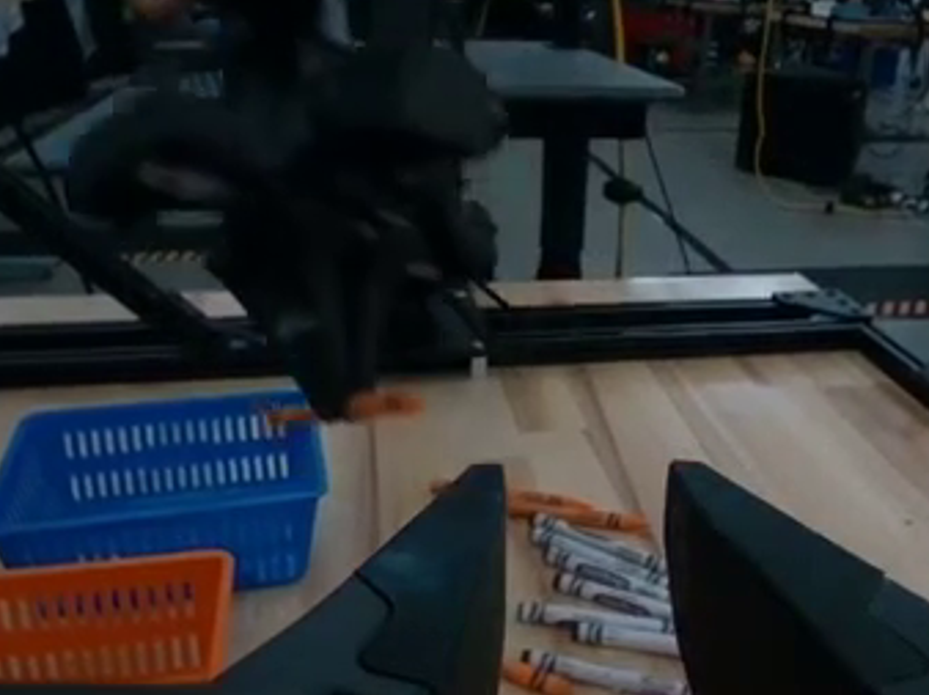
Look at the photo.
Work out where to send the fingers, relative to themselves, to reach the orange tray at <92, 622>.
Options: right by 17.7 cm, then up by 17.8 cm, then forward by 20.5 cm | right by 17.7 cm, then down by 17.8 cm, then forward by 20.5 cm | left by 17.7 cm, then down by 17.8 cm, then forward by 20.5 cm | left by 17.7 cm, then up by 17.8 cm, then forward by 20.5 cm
left by 17.7 cm, then down by 17.8 cm, then forward by 20.5 cm
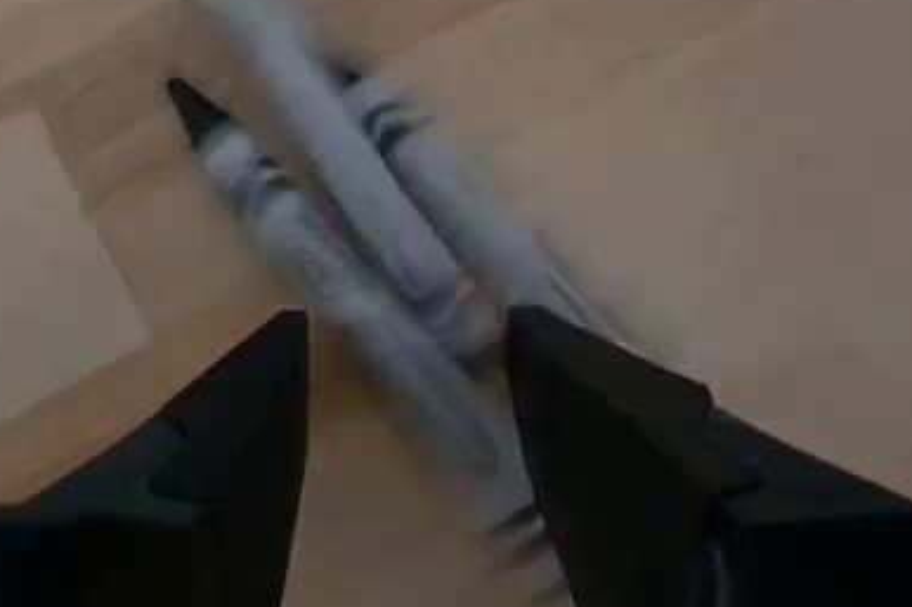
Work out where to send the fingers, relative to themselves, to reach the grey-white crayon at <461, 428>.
right by 0.7 cm, then down by 1.4 cm, then back by 0.2 cm
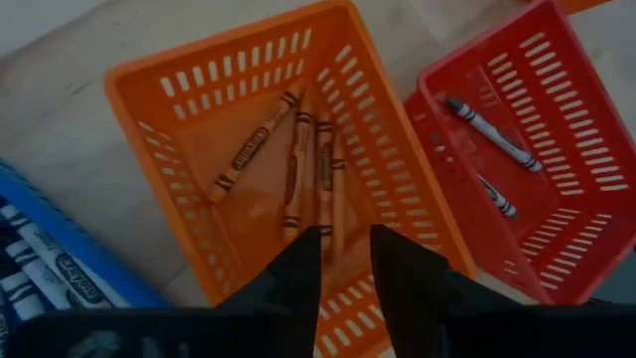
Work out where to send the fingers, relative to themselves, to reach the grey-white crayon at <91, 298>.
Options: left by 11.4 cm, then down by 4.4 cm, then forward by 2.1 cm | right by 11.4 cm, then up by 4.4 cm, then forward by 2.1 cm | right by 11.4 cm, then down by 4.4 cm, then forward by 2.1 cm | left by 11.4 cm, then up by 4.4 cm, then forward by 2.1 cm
left by 11.4 cm, then down by 4.4 cm, then forward by 2.1 cm
